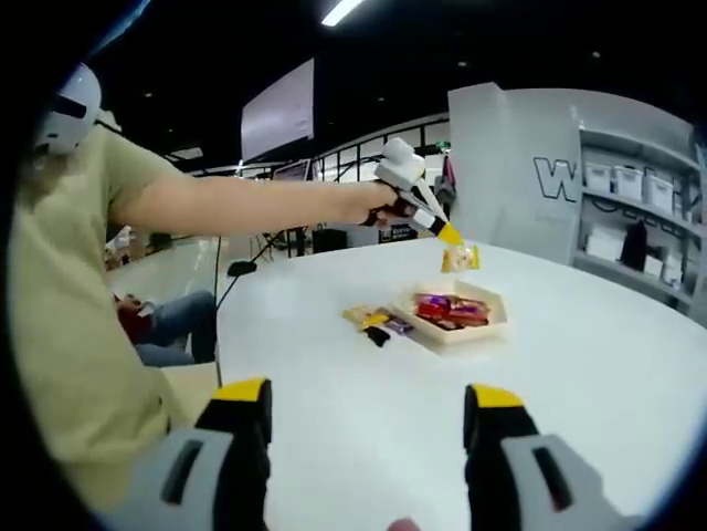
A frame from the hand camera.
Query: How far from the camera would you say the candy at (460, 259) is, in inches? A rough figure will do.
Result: ~15 inches
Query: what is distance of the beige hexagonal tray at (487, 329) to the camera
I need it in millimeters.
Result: ~306 millimeters
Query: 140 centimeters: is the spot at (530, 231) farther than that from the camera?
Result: yes
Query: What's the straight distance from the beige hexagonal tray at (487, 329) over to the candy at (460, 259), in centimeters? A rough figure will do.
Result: ~13 centimeters
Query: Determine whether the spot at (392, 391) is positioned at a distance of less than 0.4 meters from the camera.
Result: yes
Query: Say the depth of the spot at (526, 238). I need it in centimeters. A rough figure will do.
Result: ~198 centimeters
